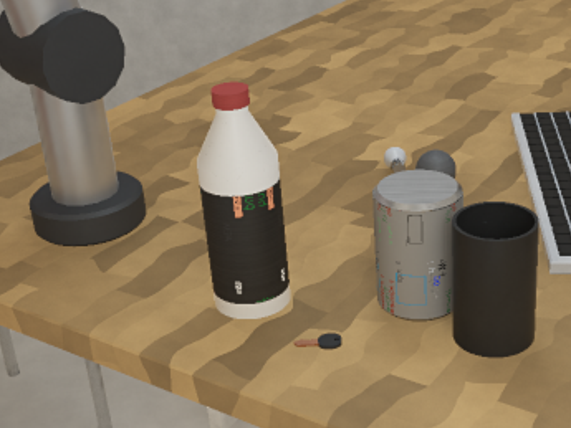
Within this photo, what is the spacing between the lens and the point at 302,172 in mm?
1157

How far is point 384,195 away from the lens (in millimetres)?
840

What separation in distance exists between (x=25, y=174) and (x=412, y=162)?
43.9cm

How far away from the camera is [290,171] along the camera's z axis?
1.16 m

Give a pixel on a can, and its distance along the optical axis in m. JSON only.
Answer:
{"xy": [414, 243], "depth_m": 0.833}

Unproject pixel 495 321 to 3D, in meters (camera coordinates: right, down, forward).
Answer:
(0.163, 0.083, 0.800)

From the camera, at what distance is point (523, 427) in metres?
0.74

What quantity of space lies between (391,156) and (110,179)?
30.0 centimetres

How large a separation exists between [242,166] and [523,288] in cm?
24.1

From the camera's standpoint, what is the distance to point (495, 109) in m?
1.28

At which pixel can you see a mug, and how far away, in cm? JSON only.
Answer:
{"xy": [494, 278], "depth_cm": 78.3}

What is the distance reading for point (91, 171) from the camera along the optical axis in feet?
3.38

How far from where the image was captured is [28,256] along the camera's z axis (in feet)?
3.38

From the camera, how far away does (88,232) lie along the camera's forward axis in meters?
1.03

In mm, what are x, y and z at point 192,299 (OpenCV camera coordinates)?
(-82, 76, 933)
